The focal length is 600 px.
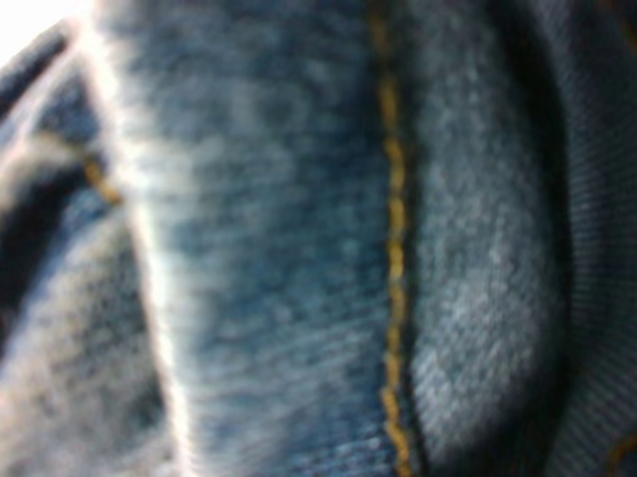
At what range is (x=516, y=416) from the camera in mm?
86

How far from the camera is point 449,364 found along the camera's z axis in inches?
3.18

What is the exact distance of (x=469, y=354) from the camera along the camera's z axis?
8.2 centimetres

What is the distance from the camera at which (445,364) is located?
0.081 metres
